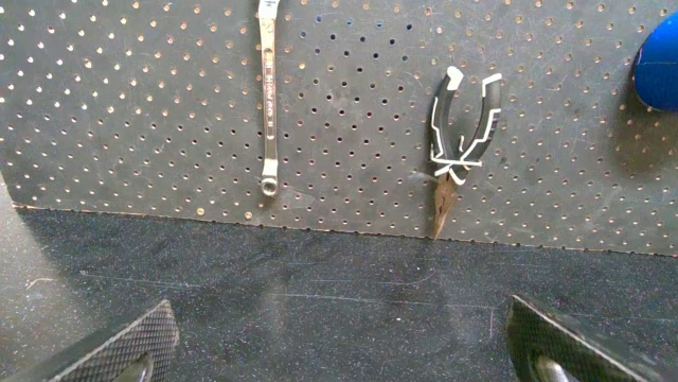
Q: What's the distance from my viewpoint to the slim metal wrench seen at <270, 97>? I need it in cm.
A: 31.0 centimeters
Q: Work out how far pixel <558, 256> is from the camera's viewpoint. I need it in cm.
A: 36.9 centimeters
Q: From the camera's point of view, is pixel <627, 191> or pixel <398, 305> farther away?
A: pixel <627, 191>
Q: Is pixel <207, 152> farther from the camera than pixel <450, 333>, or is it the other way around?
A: pixel <207, 152>
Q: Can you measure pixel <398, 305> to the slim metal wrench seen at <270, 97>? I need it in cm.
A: 21.6 centimeters
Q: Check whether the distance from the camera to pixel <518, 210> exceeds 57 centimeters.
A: no
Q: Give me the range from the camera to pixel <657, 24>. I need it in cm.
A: 28.5 centimeters
